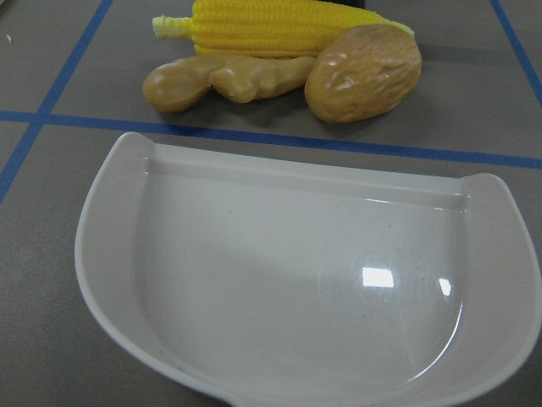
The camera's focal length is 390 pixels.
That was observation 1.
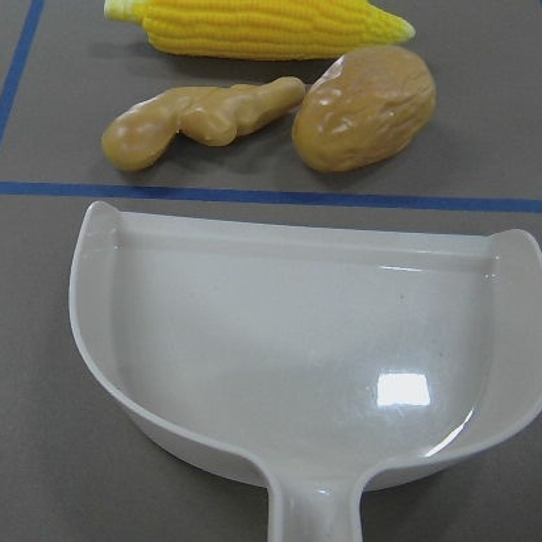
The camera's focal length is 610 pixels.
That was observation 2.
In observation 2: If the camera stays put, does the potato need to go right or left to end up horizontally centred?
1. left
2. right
1
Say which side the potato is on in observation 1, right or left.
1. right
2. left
1
